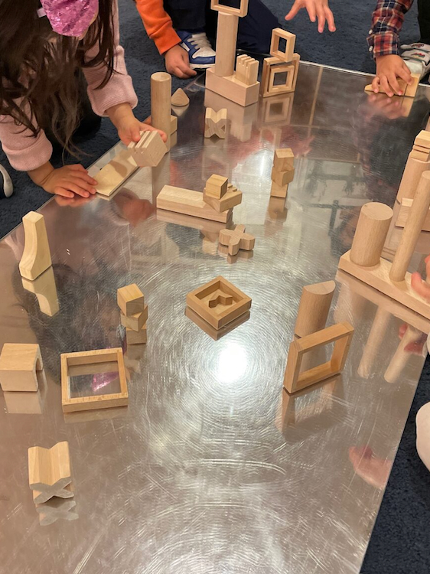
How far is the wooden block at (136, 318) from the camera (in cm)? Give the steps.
Edges: (120, 317), (147, 317)
Real size: about 3.2 cm
Size in the image = 147 - 120 = 27 px
Focal length: about 630 px
Distance = focal length * real size / size in the image = 630 * 3.2 / 27 = 74.7 cm
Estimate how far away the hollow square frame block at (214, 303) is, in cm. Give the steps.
Edges: (199, 286), (238, 317)
Real size: about 6.2 cm
Size in the image = sqrt((238 - 199)^2 + (317 - 286)^2) = 50 px
Distance = focal length * real size / size in the image = 630 * 6.2 / 50 = 78.1 cm
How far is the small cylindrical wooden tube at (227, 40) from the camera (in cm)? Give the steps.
Edges: (228, 13), (224, 76)
Real size: about 11.9 cm
Size in the image = sqrt((228 - 224)^2 + (76 - 13)^2) = 63 px
Distance = focal length * real size / size in the image = 630 * 11.9 / 63 = 119.0 cm
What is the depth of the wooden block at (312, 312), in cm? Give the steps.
Edges: (333, 280), (296, 337)
Real size: about 7.8 cm
Size in the image = sqrt((333 - 296)^2 + (337 - 280)^2) = 68 px
Distance = focal length * real size / size in the image = 630 * 7.8 / 68 = 72.3 cm
